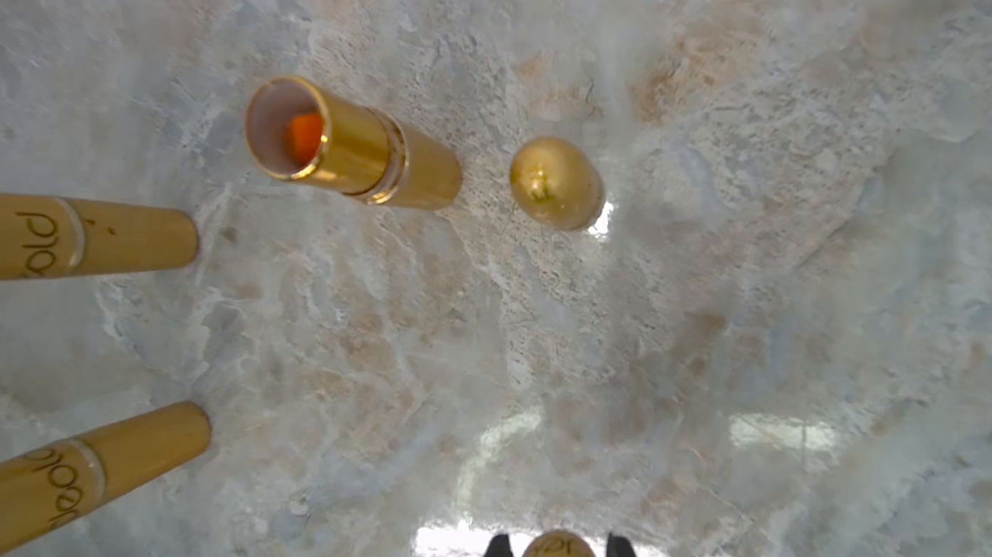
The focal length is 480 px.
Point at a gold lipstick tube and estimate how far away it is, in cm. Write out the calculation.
Location: (3, 505)
Opposite edges: (40, 448), (69, 522)
Apparent size = √((69 − 40)² + (522 − 448)²) = 79 px
Physical size ≈ 1.9 cm
Depth = focal length × physical size / apparent size = 480 × 1.9 / 79 = 11.5 cm
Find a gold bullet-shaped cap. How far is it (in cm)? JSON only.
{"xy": [556, 180], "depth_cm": 9.6}
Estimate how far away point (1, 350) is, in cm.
16.8
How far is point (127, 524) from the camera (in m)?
0.17
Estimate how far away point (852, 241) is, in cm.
12.2
